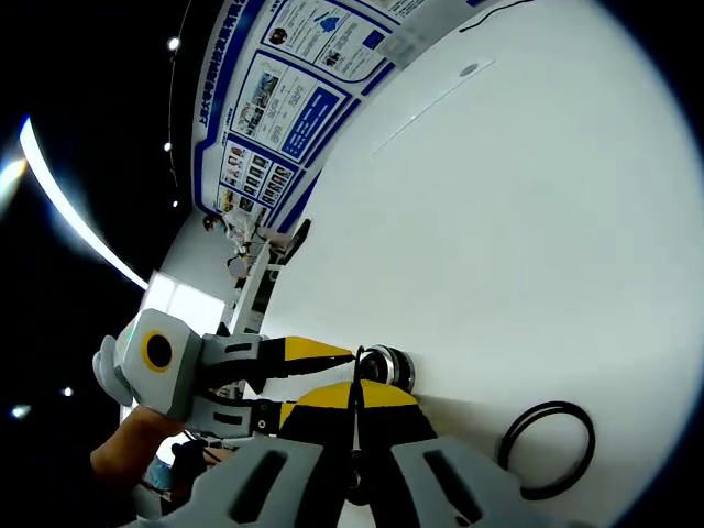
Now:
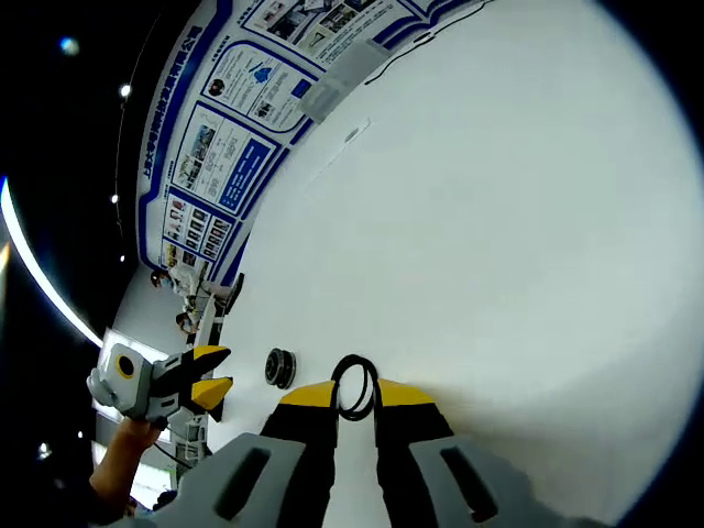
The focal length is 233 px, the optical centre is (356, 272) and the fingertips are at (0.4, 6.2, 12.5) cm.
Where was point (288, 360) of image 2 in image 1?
[402, 361]
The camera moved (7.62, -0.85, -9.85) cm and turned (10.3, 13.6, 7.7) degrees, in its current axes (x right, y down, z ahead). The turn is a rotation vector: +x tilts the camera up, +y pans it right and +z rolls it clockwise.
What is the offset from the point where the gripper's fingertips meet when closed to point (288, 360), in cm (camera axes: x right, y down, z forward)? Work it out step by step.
Same point in image 1: (402, 361)
Lens distortion: too large to triangulate
Depth ~ 21.8 cm
Right of the camera ~ -6.9 cm
Down from the camera ~ 9.0 cm
Offset = (right, down, depth) - fingertips = (-6.9, 9.0, 21.8) - (0.4, 6.2, 12.5) = (-7.3, 2.8, 9.3) cm
Would the fingertips close on that exact spot? no
